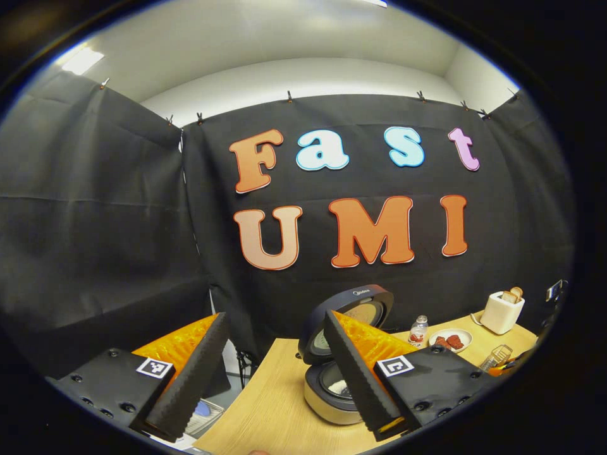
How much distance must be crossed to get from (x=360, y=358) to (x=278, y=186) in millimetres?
841

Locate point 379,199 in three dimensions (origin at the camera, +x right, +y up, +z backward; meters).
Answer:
(0.319, 0.131, -0.799)

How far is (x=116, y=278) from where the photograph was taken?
1.321 feet

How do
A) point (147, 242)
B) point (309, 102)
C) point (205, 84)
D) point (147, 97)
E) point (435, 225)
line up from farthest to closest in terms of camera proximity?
point (147, 97) → point (205, 84) → point (309, 102) → point (435, 225) → point (147, 242)

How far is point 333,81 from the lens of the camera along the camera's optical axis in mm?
891

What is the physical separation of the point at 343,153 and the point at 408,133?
376 millimetres

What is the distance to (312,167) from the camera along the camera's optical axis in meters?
0.846

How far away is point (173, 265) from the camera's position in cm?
70.4

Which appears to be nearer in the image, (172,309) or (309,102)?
(172,309)

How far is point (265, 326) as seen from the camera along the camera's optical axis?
973 millimetres

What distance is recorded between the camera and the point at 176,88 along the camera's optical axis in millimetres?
1027

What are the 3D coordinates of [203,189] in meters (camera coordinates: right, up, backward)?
(-0.499, 0.221, -0.918)

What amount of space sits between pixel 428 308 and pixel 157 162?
4.871 feet

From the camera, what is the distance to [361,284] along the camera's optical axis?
0.814 metres

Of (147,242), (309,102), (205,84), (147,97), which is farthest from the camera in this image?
(147,97)

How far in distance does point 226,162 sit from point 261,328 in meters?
1.039

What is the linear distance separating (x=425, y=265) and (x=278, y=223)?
696 mm

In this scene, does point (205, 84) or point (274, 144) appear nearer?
point (274, 144)

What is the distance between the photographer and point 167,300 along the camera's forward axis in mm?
606

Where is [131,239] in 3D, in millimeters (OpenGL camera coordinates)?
(-582, -48, -505)

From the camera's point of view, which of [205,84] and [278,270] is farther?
[205,84]

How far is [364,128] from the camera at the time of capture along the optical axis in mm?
819

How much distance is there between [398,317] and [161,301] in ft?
3.334
